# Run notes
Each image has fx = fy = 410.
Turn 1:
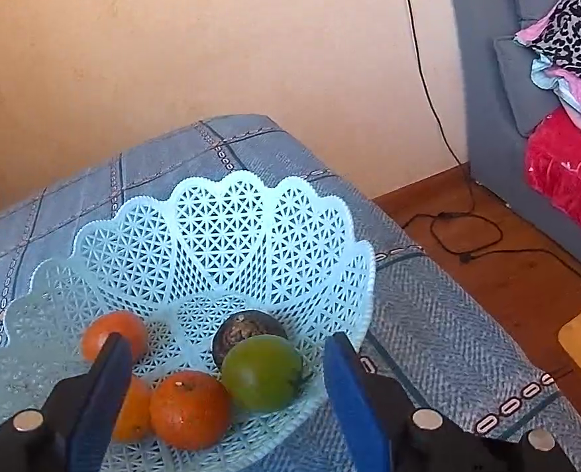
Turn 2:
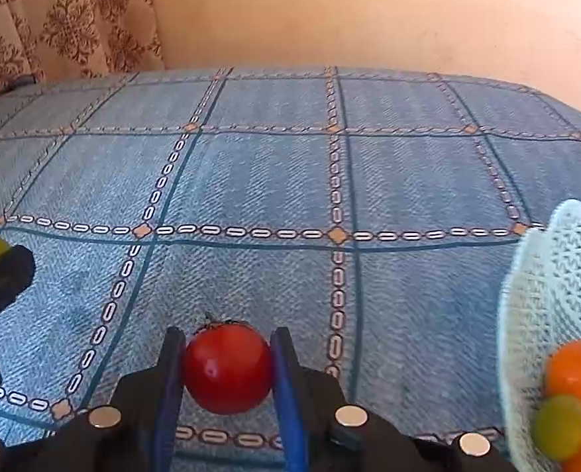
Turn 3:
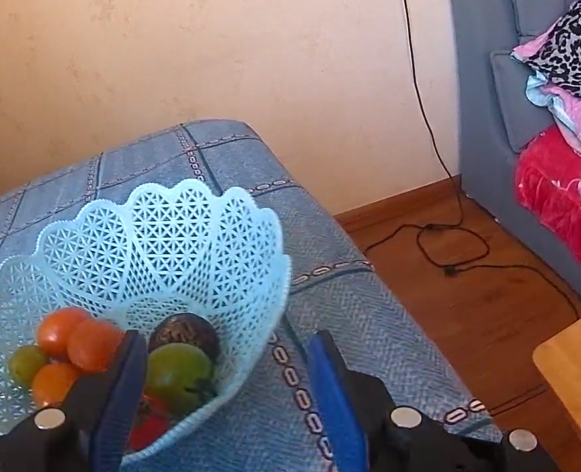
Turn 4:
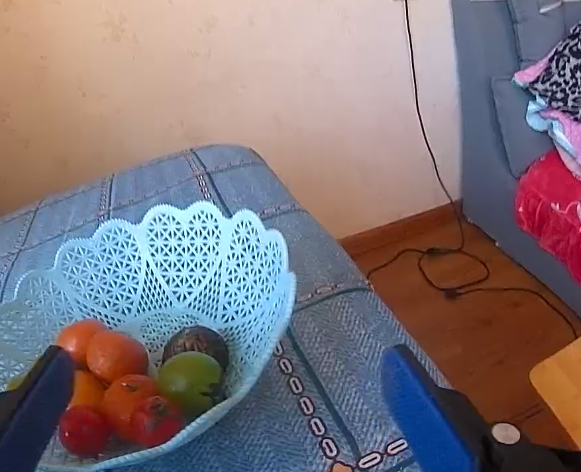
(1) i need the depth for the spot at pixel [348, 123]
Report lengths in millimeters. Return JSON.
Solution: {"value_mm": 1272}
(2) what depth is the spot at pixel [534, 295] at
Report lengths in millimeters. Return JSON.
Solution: {"value_mm": 1175}
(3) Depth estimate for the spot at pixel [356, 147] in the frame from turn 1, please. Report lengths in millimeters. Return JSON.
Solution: {"value_mm": 1325}
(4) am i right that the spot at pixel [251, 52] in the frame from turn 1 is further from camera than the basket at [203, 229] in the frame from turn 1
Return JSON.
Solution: {"value": true}
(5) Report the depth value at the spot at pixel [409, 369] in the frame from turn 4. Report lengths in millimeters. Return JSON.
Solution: {"value_mm": 101}
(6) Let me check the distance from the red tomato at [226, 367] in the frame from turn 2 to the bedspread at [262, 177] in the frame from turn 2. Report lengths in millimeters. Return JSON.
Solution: {"value_mm": 202}
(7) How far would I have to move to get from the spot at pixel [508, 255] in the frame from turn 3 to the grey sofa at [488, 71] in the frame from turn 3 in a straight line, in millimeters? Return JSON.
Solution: {"value_mm": 612}
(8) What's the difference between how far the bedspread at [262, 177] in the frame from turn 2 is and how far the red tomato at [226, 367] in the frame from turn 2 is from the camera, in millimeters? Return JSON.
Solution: {"value_mm": 187}
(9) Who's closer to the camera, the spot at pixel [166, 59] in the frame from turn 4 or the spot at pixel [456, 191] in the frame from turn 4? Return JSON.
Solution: {"value": "spot at pixel [166, 59] in the frame from turn 4"}
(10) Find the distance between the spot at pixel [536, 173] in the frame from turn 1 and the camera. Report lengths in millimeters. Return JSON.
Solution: {"value_mm": 1113}
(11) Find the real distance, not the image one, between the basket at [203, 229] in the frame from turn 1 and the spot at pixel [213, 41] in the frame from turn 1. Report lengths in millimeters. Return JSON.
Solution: {"value_mm": 915}
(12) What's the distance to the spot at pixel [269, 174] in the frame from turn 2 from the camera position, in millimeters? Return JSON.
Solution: {"value_mm": 293}
